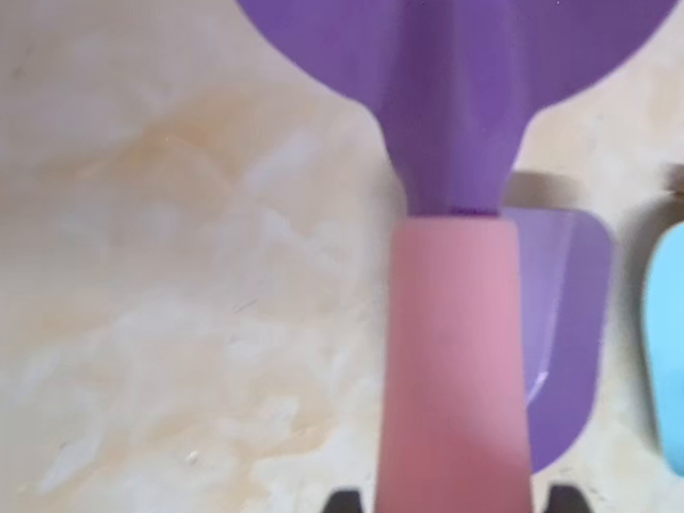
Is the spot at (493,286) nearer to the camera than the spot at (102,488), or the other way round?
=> The spot at (493,286).
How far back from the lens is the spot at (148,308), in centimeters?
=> 22.3 cm.
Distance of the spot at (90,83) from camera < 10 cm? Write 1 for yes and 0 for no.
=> 0
